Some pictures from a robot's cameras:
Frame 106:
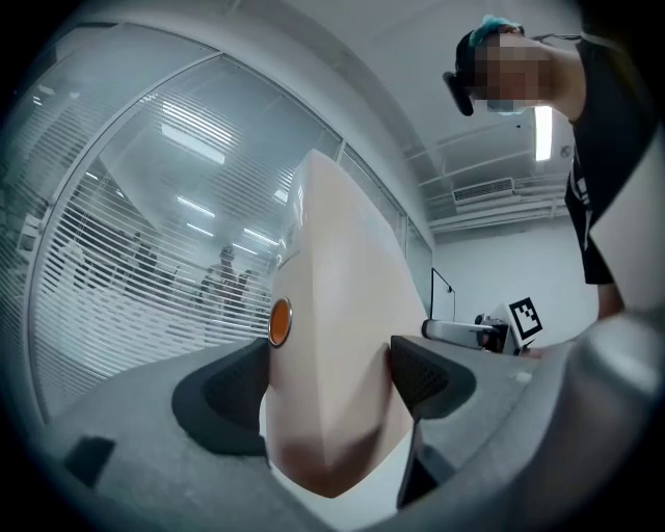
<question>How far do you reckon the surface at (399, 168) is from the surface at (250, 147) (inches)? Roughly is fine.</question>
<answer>70</answer>
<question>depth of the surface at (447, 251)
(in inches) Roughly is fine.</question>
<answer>90</answer>
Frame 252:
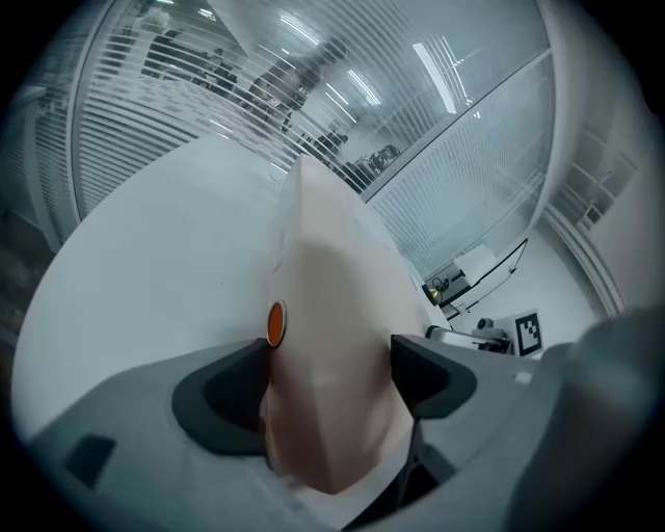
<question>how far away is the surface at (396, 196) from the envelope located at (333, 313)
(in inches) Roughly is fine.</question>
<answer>25</answer>
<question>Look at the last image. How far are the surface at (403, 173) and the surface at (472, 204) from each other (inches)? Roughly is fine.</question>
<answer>23</answer>
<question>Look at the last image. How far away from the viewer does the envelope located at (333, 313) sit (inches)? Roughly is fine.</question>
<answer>3</answer>
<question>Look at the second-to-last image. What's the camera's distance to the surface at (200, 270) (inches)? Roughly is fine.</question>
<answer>18</answer>
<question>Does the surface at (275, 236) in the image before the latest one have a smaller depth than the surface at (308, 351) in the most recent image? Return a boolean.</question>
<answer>False</answer>
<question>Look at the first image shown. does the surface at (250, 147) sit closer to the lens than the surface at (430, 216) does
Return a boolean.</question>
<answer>True</answer>
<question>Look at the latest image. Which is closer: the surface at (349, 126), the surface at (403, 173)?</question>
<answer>surface at (349, 126)</answer>
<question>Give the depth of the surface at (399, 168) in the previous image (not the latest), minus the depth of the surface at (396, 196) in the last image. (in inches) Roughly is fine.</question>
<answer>44</answer>
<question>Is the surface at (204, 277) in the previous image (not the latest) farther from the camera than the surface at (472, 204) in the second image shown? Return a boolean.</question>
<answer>False</answer>
